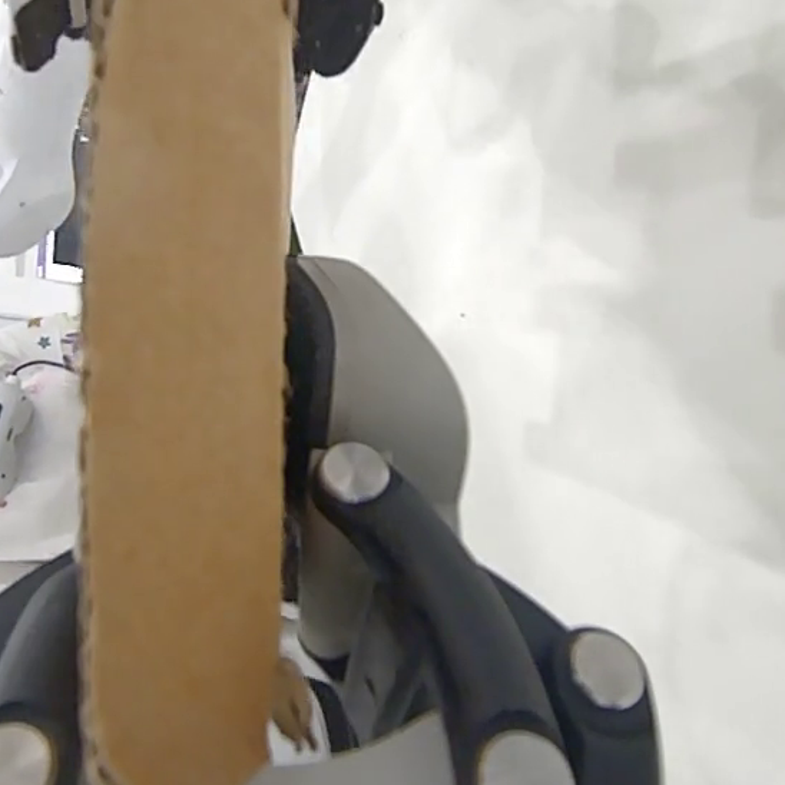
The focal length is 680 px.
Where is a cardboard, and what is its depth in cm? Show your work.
Location: (191, 27)
Edge pixels: (86, 249), (284, 255)
Size in the image = √((284 - 86)² + (255 - 249)²) = 198 px
Actual size ≈ 2.1 cm
Depth = focal length × actual size / size in the image = 680 × 2.1 / 198 = 7.2 cm
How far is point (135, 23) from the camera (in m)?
0.069
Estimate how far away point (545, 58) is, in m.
0.311
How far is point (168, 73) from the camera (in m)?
0.070
